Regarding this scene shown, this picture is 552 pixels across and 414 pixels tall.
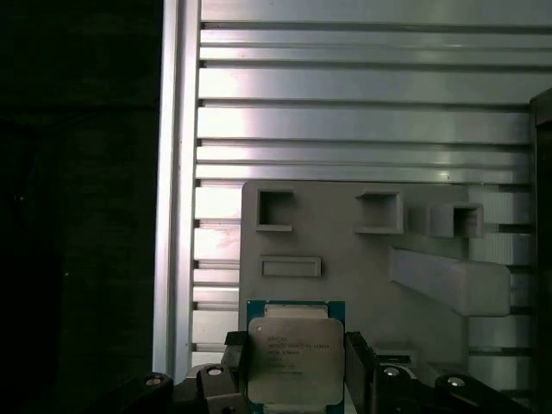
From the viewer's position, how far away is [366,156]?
336mm

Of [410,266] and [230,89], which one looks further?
[230,89]

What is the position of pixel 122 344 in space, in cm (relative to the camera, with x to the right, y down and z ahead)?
(-51.3, 45.2, 114.4)

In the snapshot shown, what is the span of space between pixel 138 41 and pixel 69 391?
121.3 cm

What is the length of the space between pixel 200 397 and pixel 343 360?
73 mm

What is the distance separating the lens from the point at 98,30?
118.3cm

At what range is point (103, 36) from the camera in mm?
1182

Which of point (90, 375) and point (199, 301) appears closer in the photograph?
point (199, 301)

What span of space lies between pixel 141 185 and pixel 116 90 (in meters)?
0.34

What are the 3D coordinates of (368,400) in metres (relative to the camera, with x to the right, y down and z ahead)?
(0.032, 0.064, 0.115)

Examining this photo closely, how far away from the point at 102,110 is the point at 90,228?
406 millimetres

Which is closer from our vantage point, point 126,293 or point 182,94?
point 182,94

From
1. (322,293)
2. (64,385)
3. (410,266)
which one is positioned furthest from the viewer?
(64,385)

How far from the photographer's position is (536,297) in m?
0.32

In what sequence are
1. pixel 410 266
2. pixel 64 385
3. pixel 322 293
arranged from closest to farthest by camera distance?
1. pixel 410 266
2. pixel 322 293
3. pixel 64 385

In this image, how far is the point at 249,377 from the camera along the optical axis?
0.15 meters

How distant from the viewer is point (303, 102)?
1.111 feet

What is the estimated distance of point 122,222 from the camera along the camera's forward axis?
1157mm

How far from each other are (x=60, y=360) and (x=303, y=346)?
130.4 cm

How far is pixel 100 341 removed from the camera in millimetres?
1143

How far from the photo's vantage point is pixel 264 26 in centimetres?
34.2

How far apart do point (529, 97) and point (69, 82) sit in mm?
1324

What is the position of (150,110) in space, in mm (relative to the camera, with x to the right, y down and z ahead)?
(-426, -343, 1172)
